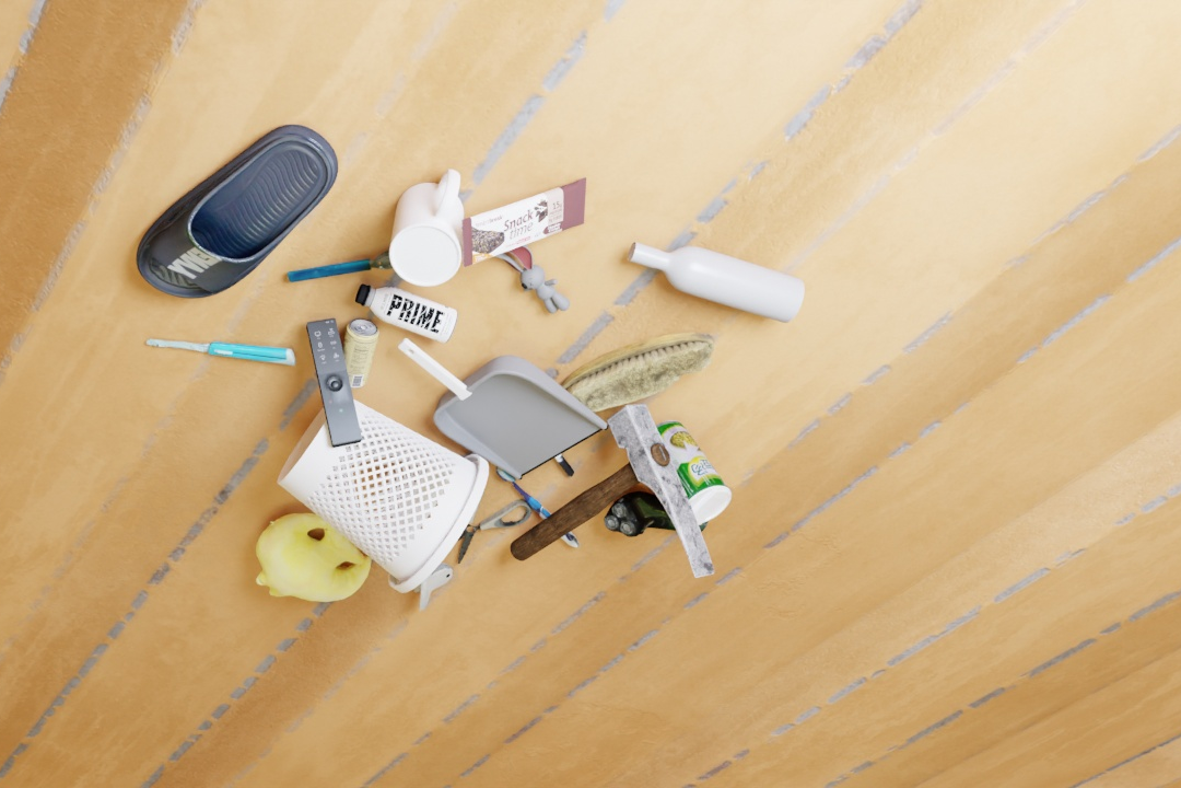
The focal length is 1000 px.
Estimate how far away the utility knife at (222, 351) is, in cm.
120.5
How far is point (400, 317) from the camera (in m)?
1.127
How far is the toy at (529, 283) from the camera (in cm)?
112.4
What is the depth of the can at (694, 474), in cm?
123.7
